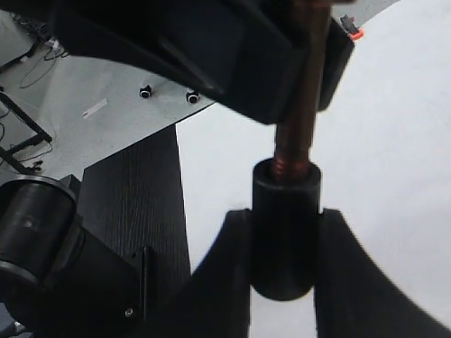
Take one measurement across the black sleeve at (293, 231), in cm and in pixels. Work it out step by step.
True size ≈ 1.6 cm
Edge pixels: (252, 228), (317, 233)
Size in the image = sqrt((317 - 252)^2 + (233 - 228)^2) = 65 px
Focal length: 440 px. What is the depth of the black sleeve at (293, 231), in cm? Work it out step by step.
Depth = focal length * true size / size in the image = 440 * 1.6 / 65 = 10.8 cm
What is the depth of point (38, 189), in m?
0.406
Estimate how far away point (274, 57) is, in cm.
9.9
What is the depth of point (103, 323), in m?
0.426
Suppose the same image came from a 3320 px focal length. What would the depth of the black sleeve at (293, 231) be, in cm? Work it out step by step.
Depth = focal length * true size / size in the image = 3320 * 1.6 / 65 = 81.7 cm
